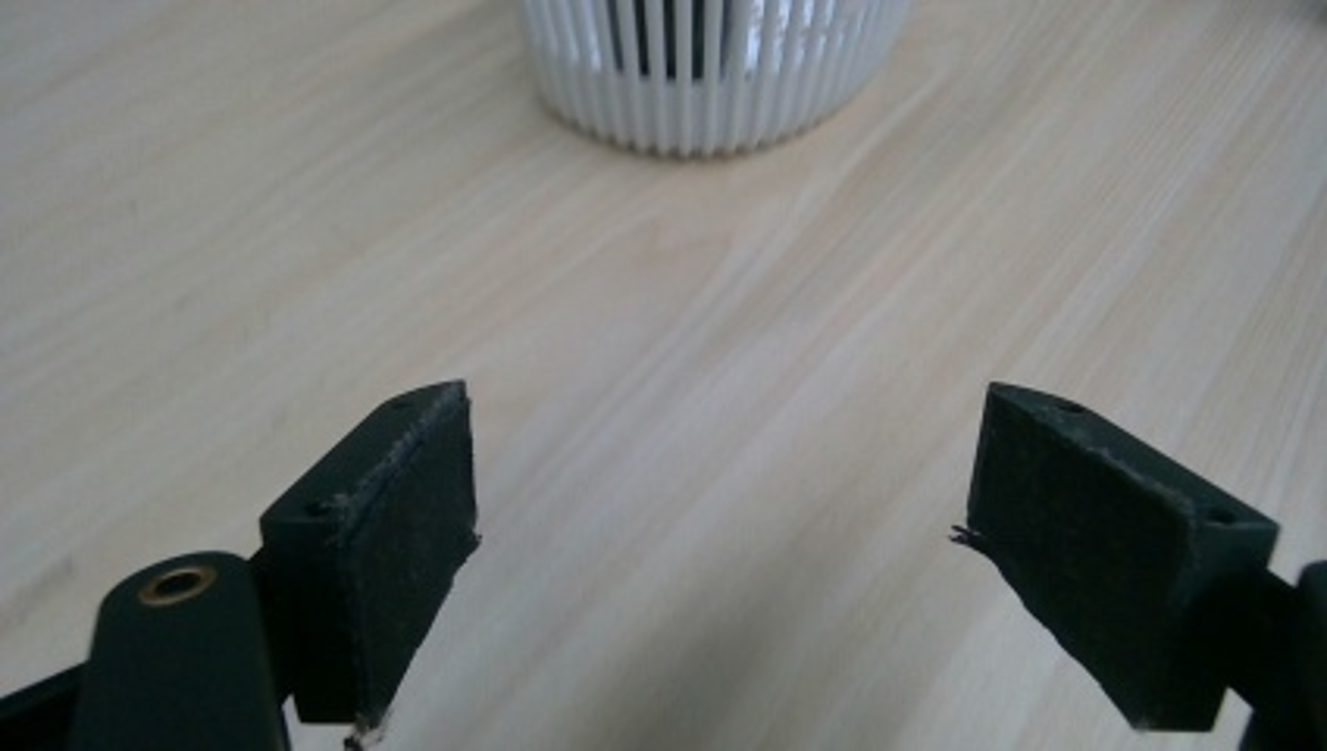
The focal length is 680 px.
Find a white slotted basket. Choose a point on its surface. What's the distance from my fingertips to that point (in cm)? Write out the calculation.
Where the fingertips would meet: at (721, 420), depth ≈ 11.4 cm
White slotted basket: at (683, 76), depth ≈ 19.6 cm
Ahead = object depth − fingertip depth = 19.6 − 11.4 = 8.2 cm
Right of the fingertips ≈ -0.4 cm
Down from the fingertips ≈ -9.4 cm
Straight-line distance = √(ahead² + right² + down²) = √(8.2² + (-0.4)² + (-9.4)²) = 12.5 cm
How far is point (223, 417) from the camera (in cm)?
18.1
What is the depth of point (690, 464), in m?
0.170
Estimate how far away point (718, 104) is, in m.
0.205
